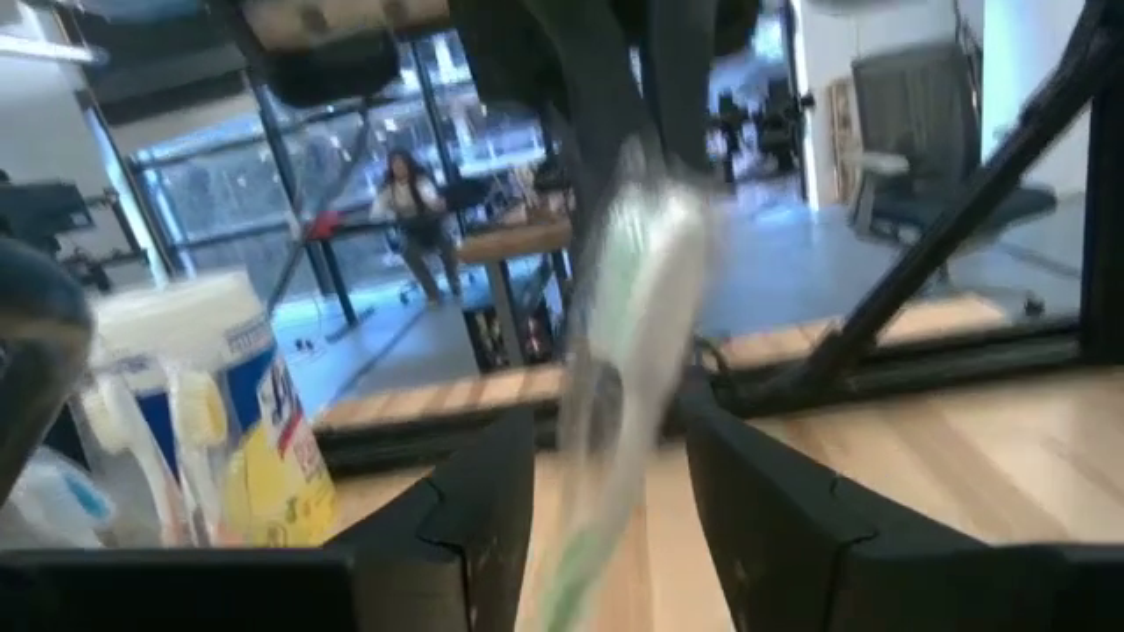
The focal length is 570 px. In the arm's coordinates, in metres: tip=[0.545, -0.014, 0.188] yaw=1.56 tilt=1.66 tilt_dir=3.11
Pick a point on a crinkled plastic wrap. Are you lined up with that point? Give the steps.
Crinkled plastic wrap: at (645, 269)
Where the gripper would land if lowered vertically: (618, 420)
Offset right in the image ≈ 0.009 m
Offset up in the image ≈ -0.012 m (measured in the arm's xy plane; from this camera angle, the point appears above the landing spot)
Image right, in the arm's axes = (cos(yaw), sin(yaw)) = (cos(1.56), sin(1.56)) = (0.011, 1.000)
Image up, in the arm's axes = (-sin(yaw), cos(yaw)) = (-1.000, 0.011)
Move = offset right * image right + offset up * image up = 0.009 * (0.011, 1.000) + (-0.012) * (-1.000, 0.011) = (0.012, 0.009) m
New position = tip + move = (0.545, -0.014) + (0.012, 0.009) = (0.557, -0.005) m
Length of the move = sqrt(0.012^2 + 0.009^2) = 0.015 m
Lined up (within 0.02 m)? 0.015 < 0.02, so yes
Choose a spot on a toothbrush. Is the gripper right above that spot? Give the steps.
Toothbrush: at (115, 415)
Where the gripper would land if lowered vertically: (618, 420)
Offset right in the image ≈ -0.213 m
Offset up in the image ≈ 0.125 m
Image right, in the arm's axes = (cos(yaw), sin(yaw)) = (cos(1.56), sin(1.56)) = (0.011, 1.000)
Image up, in the arm's axes = (-sin(yaw), cos(yaw)) = (-1.000, 0.011)
Move = offset right * image right + offset up * image up = -0.213 * (0.011, 1.000) + 0.125 * (-1.000, 0.011) = (-0.127, -0.212) m
New position = tip + move = (0.545, -0.014) + (-0.127, -0.212) = (0.418, -0.226) m
Length of the move = sqrt((-0.127)^2 + (-0.212)^2) = 0.247 m
Lined up (within 0.02 m)? 0.247 >= 0.02, so no
